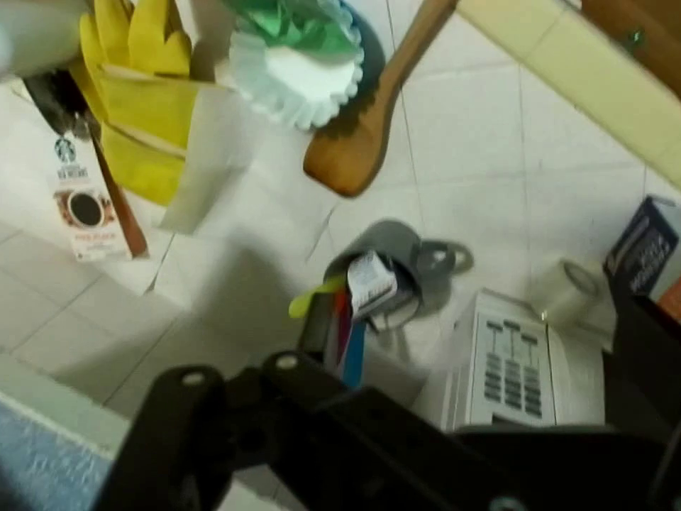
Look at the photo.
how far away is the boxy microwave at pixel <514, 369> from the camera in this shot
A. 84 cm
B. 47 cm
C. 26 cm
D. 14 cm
B
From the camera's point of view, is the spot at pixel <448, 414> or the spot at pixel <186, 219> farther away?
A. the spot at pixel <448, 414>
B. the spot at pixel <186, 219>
B
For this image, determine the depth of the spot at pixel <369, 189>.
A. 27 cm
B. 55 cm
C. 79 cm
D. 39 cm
B
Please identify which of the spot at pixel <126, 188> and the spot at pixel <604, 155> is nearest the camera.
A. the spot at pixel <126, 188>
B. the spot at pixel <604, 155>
B
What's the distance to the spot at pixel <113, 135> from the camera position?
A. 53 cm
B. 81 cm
A
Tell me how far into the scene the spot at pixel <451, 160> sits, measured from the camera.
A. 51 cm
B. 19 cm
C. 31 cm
A
